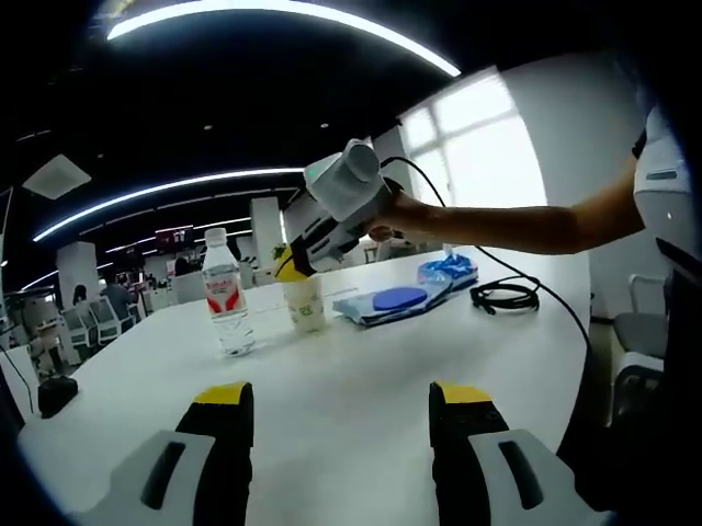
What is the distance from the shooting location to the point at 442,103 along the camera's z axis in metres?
2.223

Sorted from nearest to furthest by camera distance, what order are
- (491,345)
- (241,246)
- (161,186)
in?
1. (491,345)
2. (161,186)
3. (241,246)

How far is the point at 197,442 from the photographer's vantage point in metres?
0.051

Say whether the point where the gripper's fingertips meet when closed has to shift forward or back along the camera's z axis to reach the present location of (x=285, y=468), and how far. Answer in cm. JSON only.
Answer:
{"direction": "back", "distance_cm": 2.0}

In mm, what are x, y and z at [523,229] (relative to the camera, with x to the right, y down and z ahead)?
(220, -59, 224)

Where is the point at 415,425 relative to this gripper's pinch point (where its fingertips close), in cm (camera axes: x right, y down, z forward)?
(4.9, 5.3, 0.8)

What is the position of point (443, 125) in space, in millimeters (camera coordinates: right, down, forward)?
(1239, -1953, 2344)

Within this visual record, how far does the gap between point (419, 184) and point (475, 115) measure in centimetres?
130.6

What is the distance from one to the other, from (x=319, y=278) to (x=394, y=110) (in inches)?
149.05

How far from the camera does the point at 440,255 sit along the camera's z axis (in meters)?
1.253

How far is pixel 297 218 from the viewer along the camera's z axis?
5.838 m

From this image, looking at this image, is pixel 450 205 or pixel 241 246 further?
pixel 241 246

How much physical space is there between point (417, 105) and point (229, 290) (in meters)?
3.599

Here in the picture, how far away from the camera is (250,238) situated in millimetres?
5599

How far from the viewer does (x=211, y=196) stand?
15.594 ft

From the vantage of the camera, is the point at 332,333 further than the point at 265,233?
No

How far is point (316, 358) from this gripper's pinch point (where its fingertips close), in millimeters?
155

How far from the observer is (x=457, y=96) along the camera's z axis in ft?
6.546

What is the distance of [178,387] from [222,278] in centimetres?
15.4

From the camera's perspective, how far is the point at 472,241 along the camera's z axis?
0.255 m

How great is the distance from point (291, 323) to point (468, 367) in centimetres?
32.8

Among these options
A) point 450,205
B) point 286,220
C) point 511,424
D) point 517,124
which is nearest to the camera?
point 511,424

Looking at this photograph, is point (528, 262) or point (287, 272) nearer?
point (287, 272)

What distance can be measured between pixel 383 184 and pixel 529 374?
0.789ft

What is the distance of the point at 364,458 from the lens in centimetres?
11.1

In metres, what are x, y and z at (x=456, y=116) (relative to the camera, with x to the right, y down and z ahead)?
(1.351, -1.981, 2.132)

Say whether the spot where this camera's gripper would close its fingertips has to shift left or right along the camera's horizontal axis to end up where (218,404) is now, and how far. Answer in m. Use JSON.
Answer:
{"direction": "left", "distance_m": 0.053}
